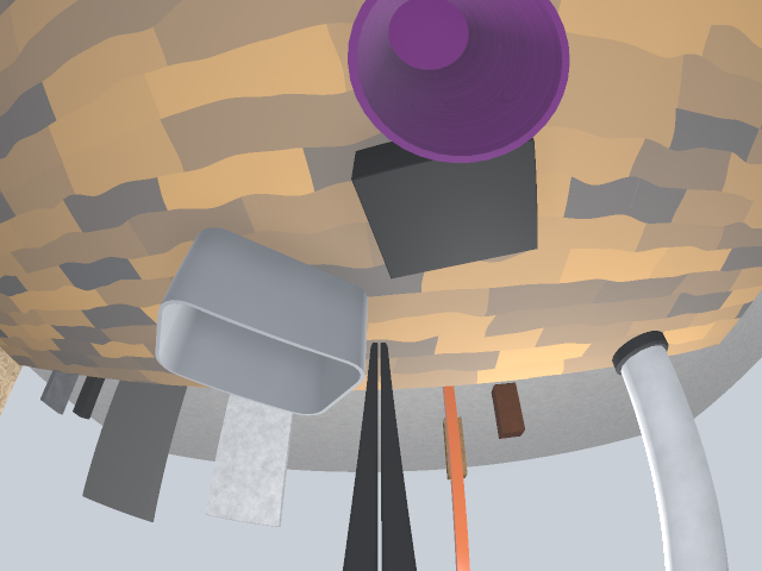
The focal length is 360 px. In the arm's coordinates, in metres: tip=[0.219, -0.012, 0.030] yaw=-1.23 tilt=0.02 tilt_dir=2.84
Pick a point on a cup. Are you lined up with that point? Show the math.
Cup: at (458, 73)
Going straight down, the gripper lands at: (380, 200)
Gap right in the image ≈ 0.043 m
Gap up in the image ≈ 0.077 m
Image right, in the arm's axes = (cos(yaw), sin(yaw)) = (cos(-1.23), sin(-1.23)) = (0.334, -0.942)
Image up, in the arm's axes = (-sin(yaw), cos(yaw)) = (0.942, 0.334)
Move = gap right × image right + gap up × image up = 0.043 × (0.334, -0.942) + 0.077 × (0.942, 0.334) = (0.087, -0.015) m
Goal = tip + move = (0.219, -0.012) + (0.087, -0.015) = (0.306, -0.027) m
Length of the move = √(0.087² + (-0.015)²) = 0.088 m
Lined up (within 0.02 m)? 0.088 ≥ 0.02, so no
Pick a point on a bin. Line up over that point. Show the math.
Bin: at (267, 307)
Going straight down, the gripper lands at: (380, 200)
Gap right in the image ≈ -0.085 m
Gap up in the image ≈ -0.080 m
Image right, in the arm's axes = (cos(yaw), sin(yaw)) = (cos(-1.23), sin(-1.23)) = (0.334, -0.942)
Image up, in the arm's axes = (-sin(yaw), cos(yaw)) = (0.942, 0.334)
Move = gap right × image right + gap up × image up = -0.085 × (0.334, -0.942) + (-0.080) × (0.942, 0.334) = (-0.104, 0.053) m
Goal = tip + move = (0.219, -0.012) + (-0.104, 0.053) = (0.115, 0.041) m
Length of the move = √((-0.104)² + 0.053²) = 0.117 m
Lined up to begin with (within 0.02 m)? 0.117 ≥ 0.02, so no
